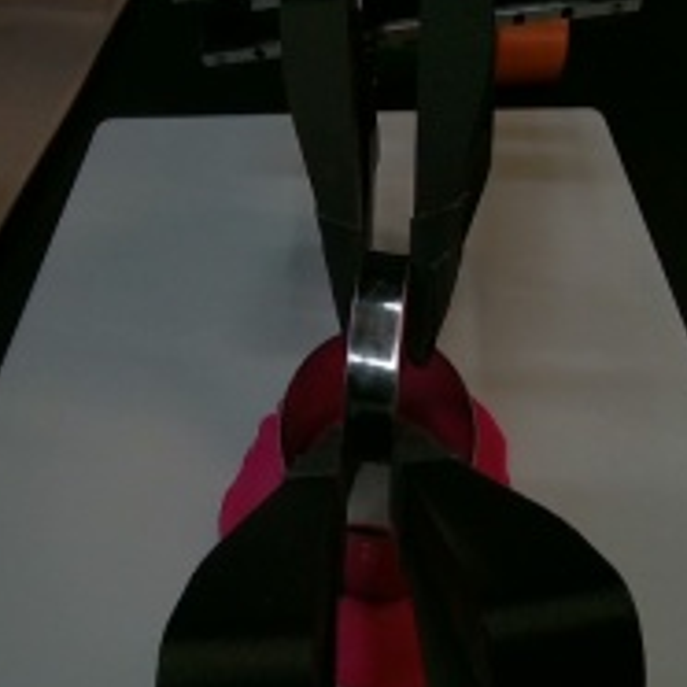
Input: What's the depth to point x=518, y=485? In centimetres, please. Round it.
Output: 18 centimetres.
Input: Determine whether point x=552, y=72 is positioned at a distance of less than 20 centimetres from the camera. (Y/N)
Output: N.
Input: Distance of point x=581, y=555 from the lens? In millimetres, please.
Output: 82 millimetres.
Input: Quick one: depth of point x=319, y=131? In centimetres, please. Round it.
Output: 16 centimetres.
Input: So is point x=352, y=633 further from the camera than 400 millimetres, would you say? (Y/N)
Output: N.
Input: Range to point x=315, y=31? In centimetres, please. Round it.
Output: 16 centimetres.
